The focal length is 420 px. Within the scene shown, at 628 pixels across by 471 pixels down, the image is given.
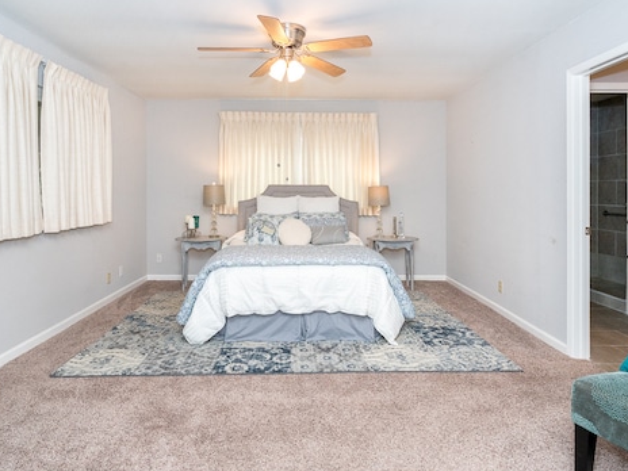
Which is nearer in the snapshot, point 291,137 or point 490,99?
point 490,99

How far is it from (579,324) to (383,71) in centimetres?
281

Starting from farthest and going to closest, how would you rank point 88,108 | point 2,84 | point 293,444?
point 88,108 → point 2,84 → point 293,444

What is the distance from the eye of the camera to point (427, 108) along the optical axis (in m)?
5.76

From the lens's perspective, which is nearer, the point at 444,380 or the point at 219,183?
the point at 444,380

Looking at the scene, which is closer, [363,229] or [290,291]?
[290,291]

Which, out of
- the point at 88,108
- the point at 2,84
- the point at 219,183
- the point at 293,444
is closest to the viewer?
the point at 293,444

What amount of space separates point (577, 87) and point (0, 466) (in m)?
4.04

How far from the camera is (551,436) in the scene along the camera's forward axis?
7.00ft

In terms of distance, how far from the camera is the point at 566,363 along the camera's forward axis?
3.06m

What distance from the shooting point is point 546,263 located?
3.50m

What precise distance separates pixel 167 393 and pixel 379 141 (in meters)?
4.29

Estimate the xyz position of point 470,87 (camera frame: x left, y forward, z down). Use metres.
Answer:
(-1.78, 4.88, -1.71)

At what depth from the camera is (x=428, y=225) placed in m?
5.88

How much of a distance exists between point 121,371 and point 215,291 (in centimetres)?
86

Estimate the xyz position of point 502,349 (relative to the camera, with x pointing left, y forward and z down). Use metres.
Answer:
(-1.40, 3.29, 0.85)

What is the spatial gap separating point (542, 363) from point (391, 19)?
8.61 ft

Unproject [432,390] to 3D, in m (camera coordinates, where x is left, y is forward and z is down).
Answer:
(-0.69, 2.58, 0.91)

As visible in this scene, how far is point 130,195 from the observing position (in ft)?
16.5

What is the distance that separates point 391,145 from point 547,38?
99.0 inches

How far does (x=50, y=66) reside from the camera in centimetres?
318

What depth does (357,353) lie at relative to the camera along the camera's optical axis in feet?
10.2

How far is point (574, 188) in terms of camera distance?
3.14m
